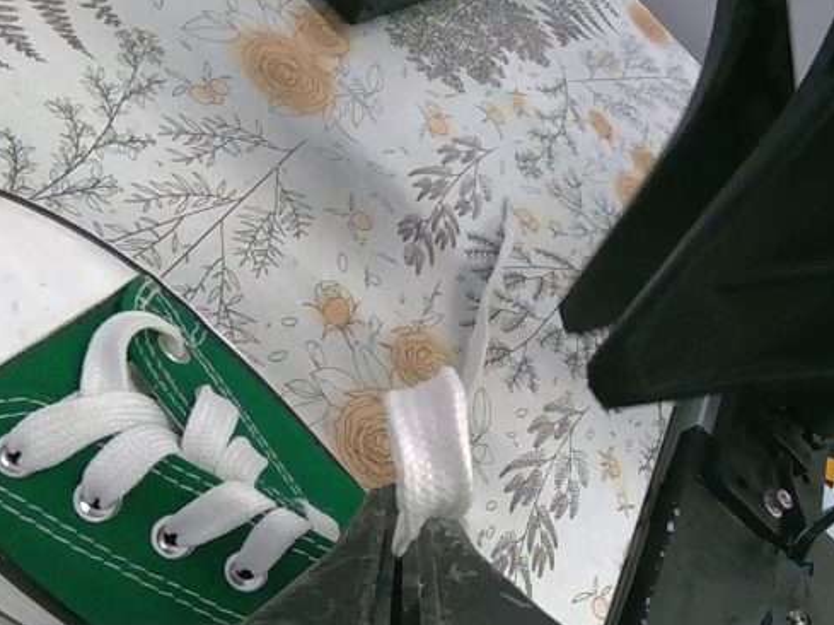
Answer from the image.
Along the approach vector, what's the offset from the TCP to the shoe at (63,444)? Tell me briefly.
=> The gripper's remaining advance to be level with the shoe at (63,444) is 0.4 inches.
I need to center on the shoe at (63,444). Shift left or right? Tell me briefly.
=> Horizontally, the shoe at (63,444) is offset from the gripper to the left.
